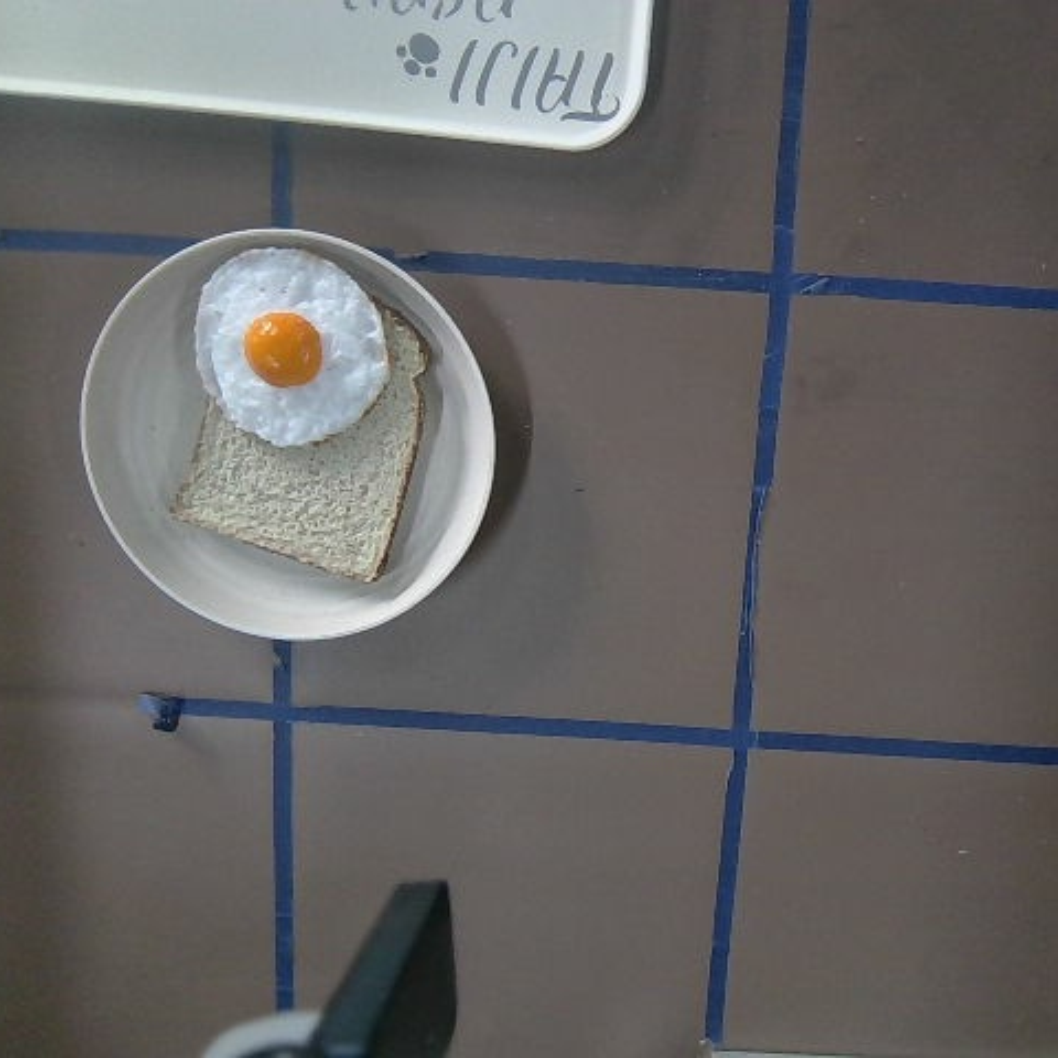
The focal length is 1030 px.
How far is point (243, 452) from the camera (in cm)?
49.9
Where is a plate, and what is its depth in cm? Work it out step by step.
Position in the image: (144, 397)
Opposite edges: (137, 283), (439, 586)
Span in the image = sqrt((439 - 137)^2 + (586 - 283)^2) = 428 px
Physical span: about 19.7 cm
Depth = focal length * physical span / span in the image = 1030 * 19.7 / 428 = 47.4 cm
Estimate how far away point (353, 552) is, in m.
0.506
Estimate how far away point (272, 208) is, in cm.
49.5
